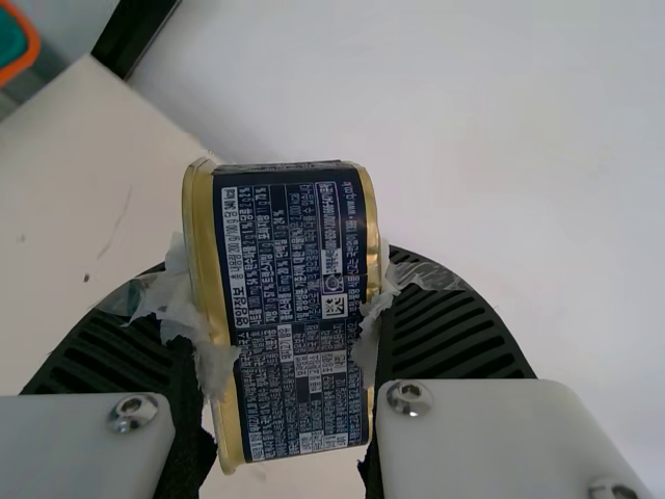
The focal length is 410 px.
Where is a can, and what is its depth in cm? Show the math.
Location: (283, 239)
Opposite edges: (207, 317), (378, 291)
Size in the image = √((378 - 207)² + (317 - 291)²) = 173 px
True size ≈ 4.4 cm
Depth = focal length · true size / size in the image = 410 · 4.4 / 173 = 10.4 cm
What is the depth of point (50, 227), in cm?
35.4
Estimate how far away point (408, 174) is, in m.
0.552
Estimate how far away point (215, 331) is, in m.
0.102
